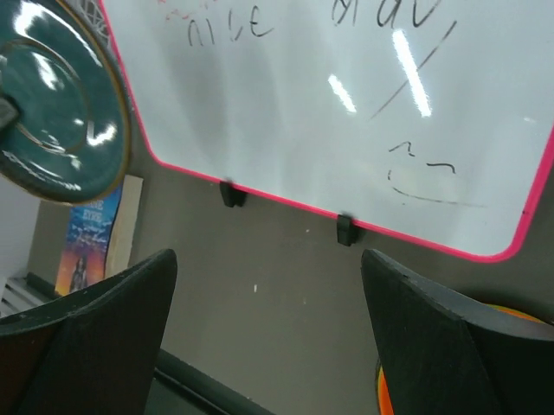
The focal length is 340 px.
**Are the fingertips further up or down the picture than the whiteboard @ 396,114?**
The fingertips are further down in the picture.

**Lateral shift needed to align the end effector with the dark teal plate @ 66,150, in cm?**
Best guess: 14.0 cm to the left.

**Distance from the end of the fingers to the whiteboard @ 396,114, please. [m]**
0.144 m, roughly.

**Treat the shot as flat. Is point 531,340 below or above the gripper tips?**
Point 531,340 appears below the gripper tips in the shot.

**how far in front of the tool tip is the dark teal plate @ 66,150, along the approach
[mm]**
99 mm more.

